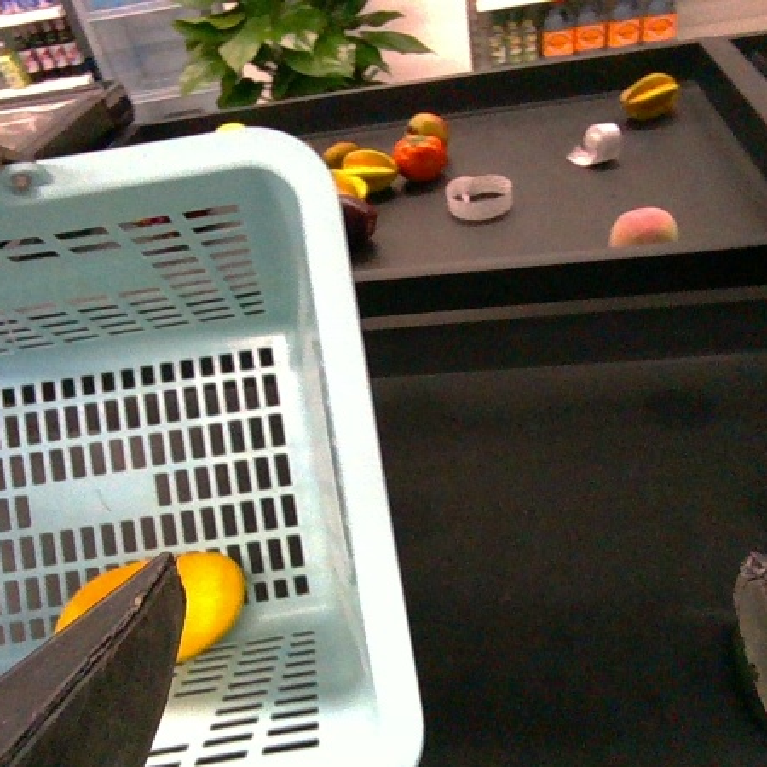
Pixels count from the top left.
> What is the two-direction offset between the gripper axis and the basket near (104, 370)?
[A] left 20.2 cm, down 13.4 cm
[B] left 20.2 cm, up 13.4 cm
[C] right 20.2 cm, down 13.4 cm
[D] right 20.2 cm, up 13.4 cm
A
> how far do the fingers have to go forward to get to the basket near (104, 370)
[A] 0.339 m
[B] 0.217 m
A
